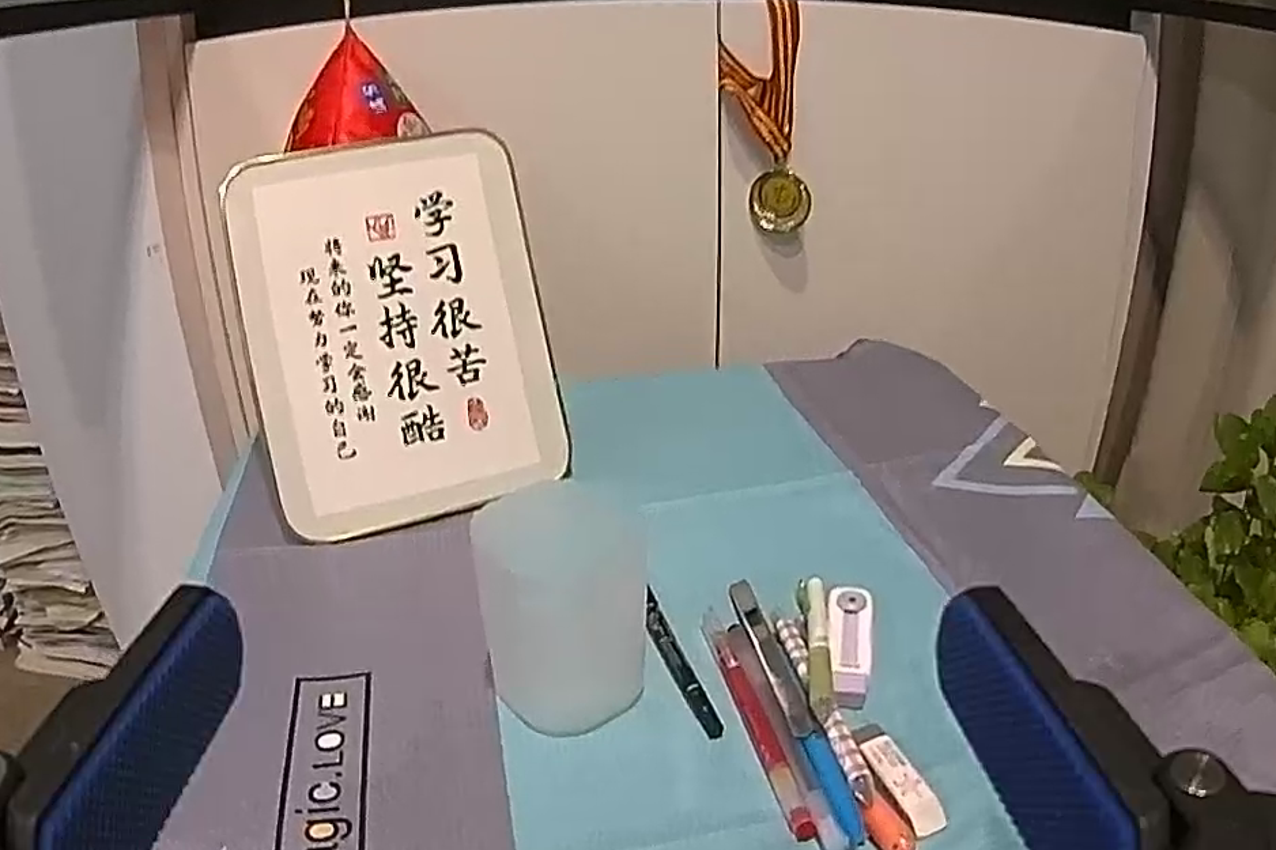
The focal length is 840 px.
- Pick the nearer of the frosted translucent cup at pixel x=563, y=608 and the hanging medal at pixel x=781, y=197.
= frosted translucent cup
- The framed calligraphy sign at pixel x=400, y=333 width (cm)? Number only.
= 19.3
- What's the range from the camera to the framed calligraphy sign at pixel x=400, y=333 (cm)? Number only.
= 51.4
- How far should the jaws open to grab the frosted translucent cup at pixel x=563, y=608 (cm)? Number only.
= 7.1
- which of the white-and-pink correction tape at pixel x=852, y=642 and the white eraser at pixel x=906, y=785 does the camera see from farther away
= white-and-pink correction tape
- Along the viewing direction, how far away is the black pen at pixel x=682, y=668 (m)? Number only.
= 0.387
